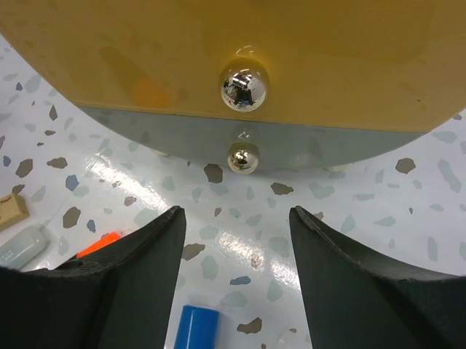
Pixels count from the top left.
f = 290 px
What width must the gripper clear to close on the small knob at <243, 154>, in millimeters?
22
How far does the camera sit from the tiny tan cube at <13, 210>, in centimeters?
23.7
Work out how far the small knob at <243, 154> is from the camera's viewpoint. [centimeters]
19.4
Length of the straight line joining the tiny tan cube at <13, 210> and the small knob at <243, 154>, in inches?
7.9
